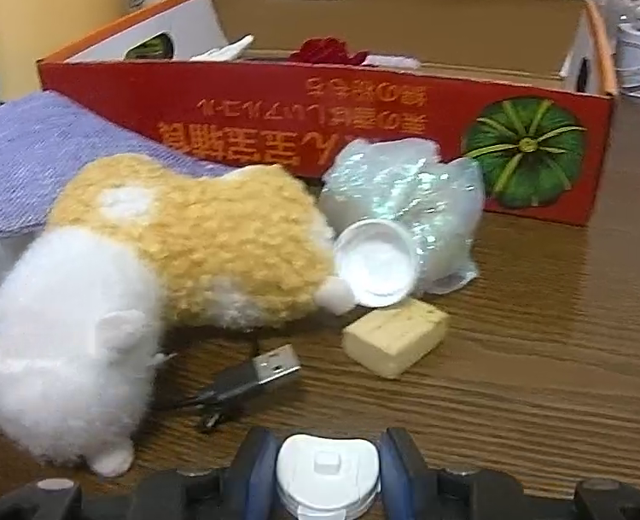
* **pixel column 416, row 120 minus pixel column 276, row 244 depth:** 9 centimetres.
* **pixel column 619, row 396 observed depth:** 19 centimetres.
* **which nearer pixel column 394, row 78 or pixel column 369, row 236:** Pixel column 369, row 236.
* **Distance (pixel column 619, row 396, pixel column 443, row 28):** 37 centimetres.
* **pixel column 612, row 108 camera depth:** 26 centimetres.
